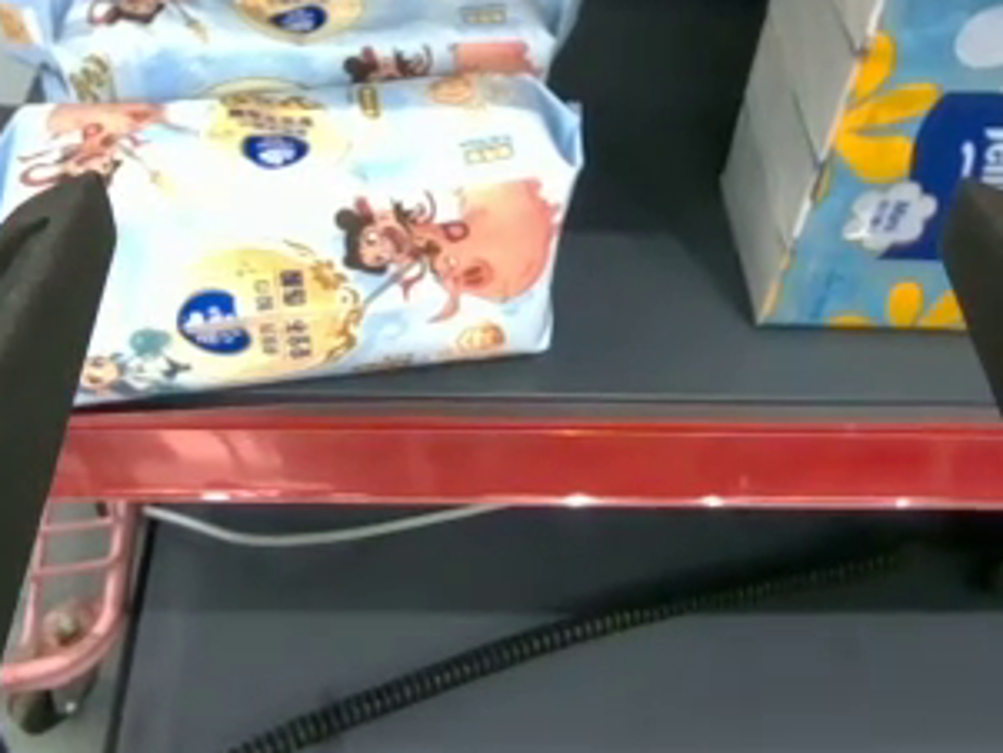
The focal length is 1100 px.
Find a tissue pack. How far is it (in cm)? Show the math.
Pixel: (344, 211)
Edges: (224, 99), (243, 385)
Apparent size = sqrt((243 - 224)^2 + (385 - 99)^2) = 287 px
Real size: about 11.4 cm
Depth = focal length * real size / apparent size = 1100 * 11.4 / 287 = 43.7 cm
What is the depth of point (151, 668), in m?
0.787
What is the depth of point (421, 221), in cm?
40.5
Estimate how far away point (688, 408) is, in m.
0.462
